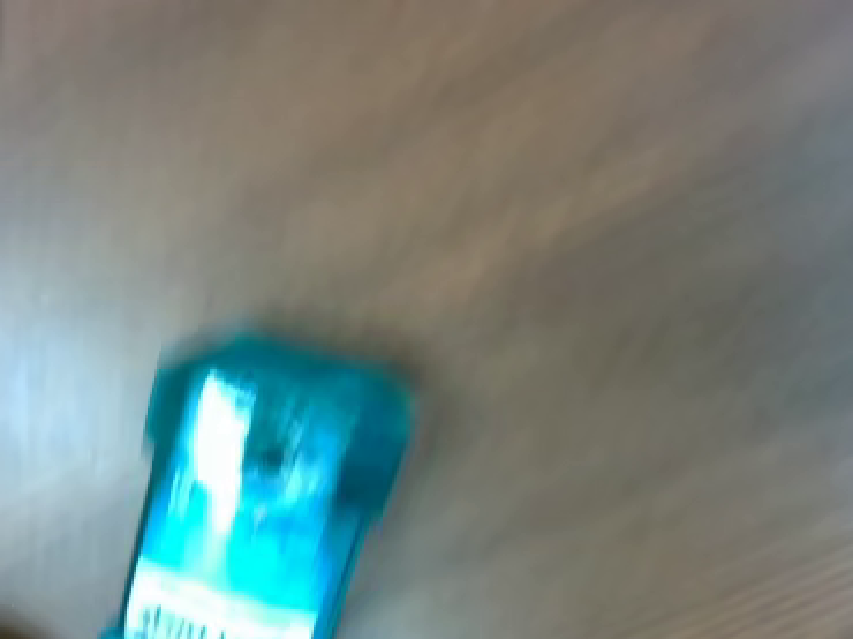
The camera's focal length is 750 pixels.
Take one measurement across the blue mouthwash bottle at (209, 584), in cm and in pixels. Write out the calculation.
True size ≈ 6.2 cm
Edges: (133, 565), (334, 616)
Apparent size = √((334 - 133)² + (616 - 565)²) = 207 px
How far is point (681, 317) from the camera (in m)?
0.225
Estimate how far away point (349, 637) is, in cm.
26.0
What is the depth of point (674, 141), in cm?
21.4
